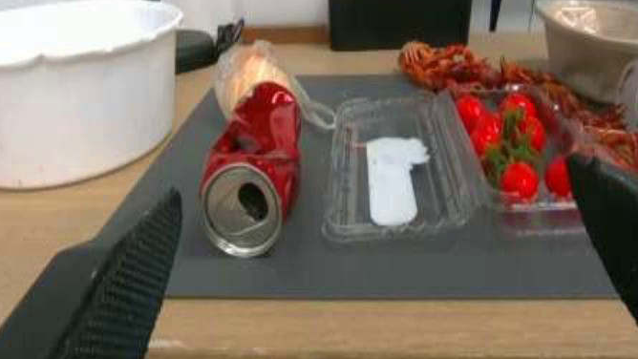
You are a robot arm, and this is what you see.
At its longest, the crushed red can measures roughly 13.4 cm.
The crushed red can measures 6.4 cm across.
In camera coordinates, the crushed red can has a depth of 29.6 cm.
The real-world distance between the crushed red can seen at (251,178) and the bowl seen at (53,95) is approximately 19.5 cm.
